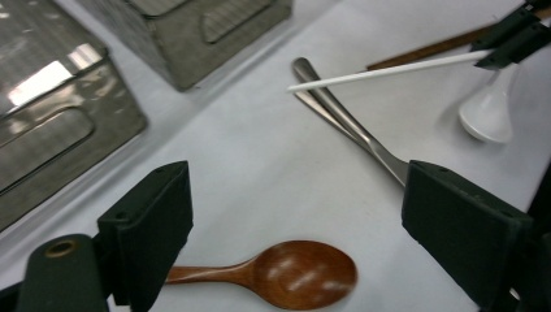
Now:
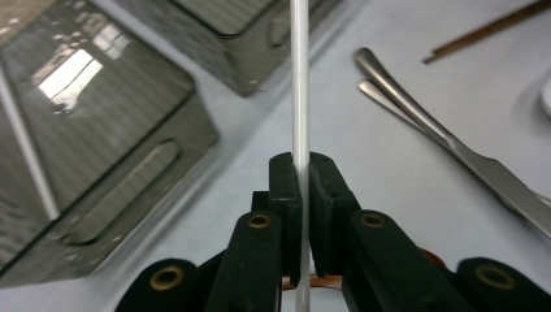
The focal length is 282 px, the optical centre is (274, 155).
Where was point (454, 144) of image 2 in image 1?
[374, 146]
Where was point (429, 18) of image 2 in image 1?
[366, 40]
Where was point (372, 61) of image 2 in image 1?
[307, 69]
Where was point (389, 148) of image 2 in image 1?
[315, 150]
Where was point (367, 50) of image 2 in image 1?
[304, 59]
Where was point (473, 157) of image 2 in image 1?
[391, 160]
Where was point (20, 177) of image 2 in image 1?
out of view
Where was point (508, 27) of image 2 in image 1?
[435, 54]
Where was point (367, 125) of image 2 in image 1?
[296, 126]
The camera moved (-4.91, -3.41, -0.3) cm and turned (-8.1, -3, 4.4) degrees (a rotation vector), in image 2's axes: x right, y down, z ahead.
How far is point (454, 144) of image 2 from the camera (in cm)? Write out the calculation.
Same point in image 1: (374, 146)
Lens distortion: small
With the camera's turn undone = (374, 146) rotated by (8.1, 3, -4.4) degrees = (390, 96)
Parallax in x = 390 - 454 = -64 px
Pixels from centre = 390 - 274 = 116 px
Depth = (focal length * move right - pixels from centre * move ahead) / parallax = (282 * (-4.91) - 116 * (-0.3)) / (-64) = (-1384.62 - (-34.8)) / (-64) = -1349.82 / (-64) = 21.1 cm
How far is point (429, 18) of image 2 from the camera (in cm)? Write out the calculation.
Same point in image 1: (366, 40)
Lens distortion: small
With the camera's turn undone = (366, 40) rotated by (8.1, 3, -4.4) degrees = (379, -21)
Parallax in x = 379 - 429 = -50 px
Pixels from centre = 379 - 274 = 105 px
Depth = (focal length * move right - pixels from centre * move ahead) / parallax = (282 * (-4.91) - 105 * (-0.3)) / (-50) = (-1384.62 - (-31.5)) / (-50) = -1353.12 / (-50) = 27.1 cm
